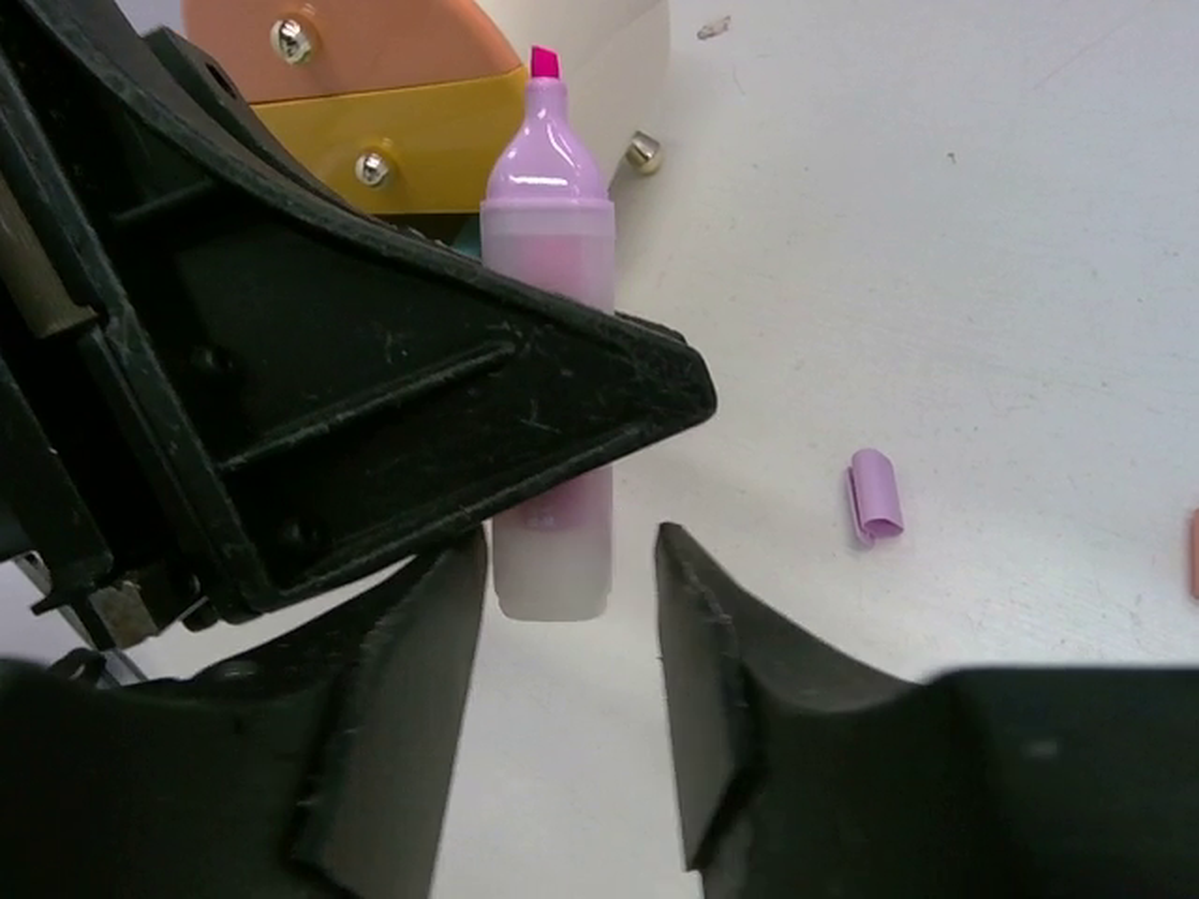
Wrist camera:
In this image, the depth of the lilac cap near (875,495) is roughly 0.337 m.
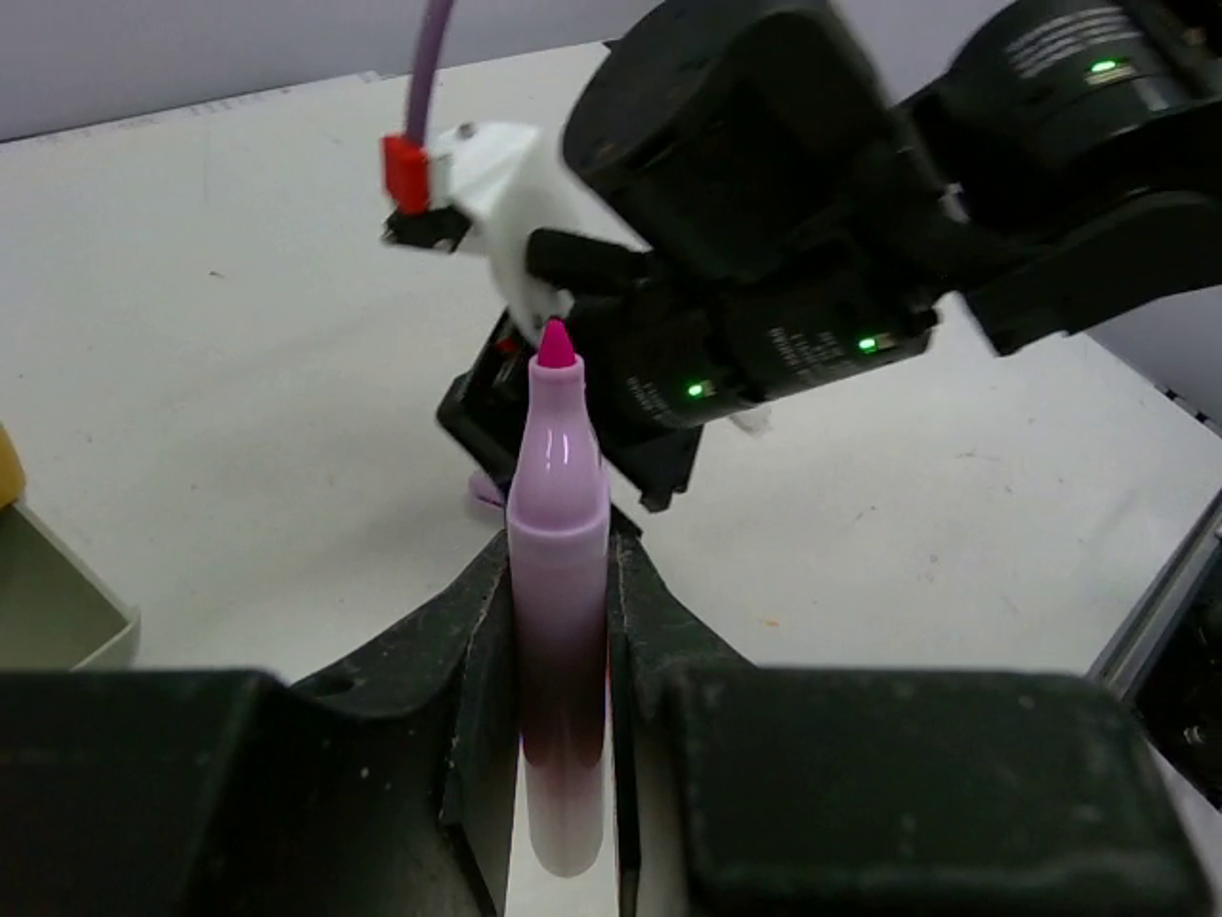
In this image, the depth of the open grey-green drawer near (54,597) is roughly 0.276 m.
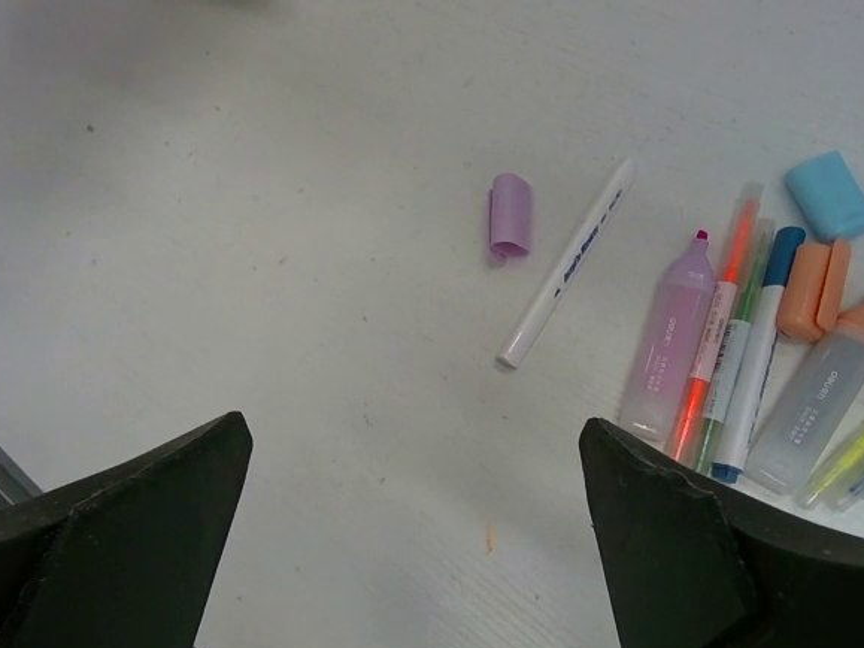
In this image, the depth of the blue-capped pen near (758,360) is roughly 0.261 m.
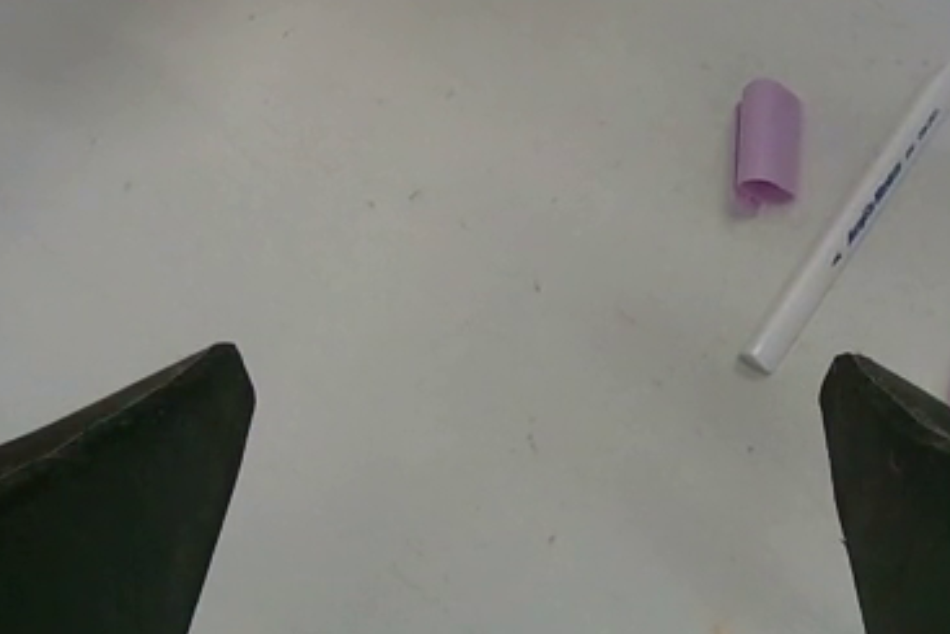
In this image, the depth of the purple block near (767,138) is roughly 0.343 m.
